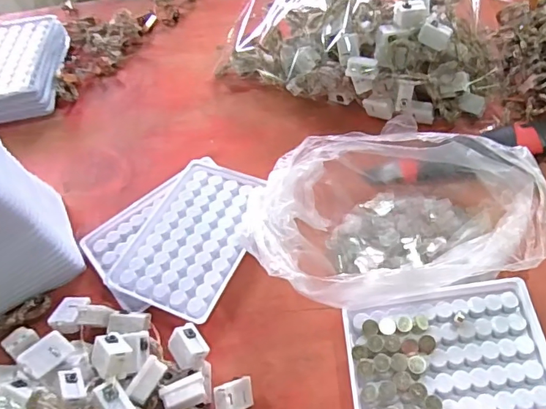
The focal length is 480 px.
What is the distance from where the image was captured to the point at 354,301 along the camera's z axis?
0.33m

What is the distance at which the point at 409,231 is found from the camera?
0.38 metres

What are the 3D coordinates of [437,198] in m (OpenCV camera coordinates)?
(0.140, -0.005, 0.389)

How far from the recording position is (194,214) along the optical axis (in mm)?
418

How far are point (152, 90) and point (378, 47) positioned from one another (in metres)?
0.26

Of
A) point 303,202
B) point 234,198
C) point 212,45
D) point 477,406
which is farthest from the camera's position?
point 212,45

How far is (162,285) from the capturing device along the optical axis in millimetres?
388

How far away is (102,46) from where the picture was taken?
579 mm

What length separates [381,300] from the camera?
0.33 meters

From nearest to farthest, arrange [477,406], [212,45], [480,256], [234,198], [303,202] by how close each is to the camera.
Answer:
[477,406]
[480,256]
[303,202]
[234,198]
[212,45]

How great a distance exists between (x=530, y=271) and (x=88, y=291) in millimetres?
346

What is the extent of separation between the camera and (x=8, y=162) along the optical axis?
404 mm

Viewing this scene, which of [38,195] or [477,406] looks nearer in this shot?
[477,406]

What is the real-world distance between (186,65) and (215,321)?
12.04 inches

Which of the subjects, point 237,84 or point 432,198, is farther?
point 237,84

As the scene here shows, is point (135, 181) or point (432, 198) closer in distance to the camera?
point (432, 198)

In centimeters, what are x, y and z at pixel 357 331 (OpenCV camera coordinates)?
(5.9, 8.8, 32.8)

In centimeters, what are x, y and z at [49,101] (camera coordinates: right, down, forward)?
(-22.8, -10.8, 53.5)

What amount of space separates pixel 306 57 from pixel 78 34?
1.068 feet

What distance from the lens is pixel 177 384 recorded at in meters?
0.32

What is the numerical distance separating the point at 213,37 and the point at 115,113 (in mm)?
143

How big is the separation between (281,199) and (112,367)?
15.0 cm

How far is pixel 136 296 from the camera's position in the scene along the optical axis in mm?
389
